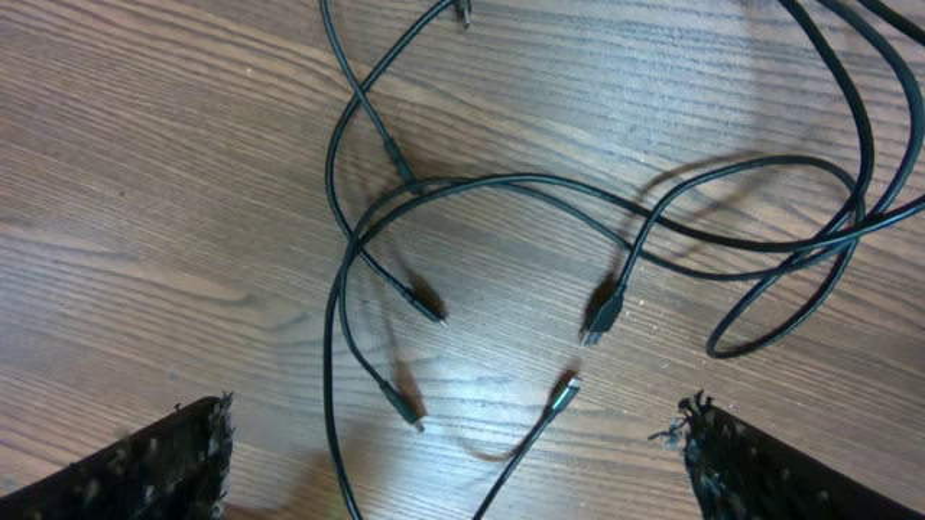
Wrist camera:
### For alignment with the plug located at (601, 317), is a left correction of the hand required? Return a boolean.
false

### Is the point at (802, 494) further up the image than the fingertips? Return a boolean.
false

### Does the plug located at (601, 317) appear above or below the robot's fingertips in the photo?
above

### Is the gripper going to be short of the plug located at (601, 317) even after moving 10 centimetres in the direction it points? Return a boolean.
true

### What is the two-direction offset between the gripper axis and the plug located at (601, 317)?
right by 8.5 centimetres, down by 8.7 centimetres

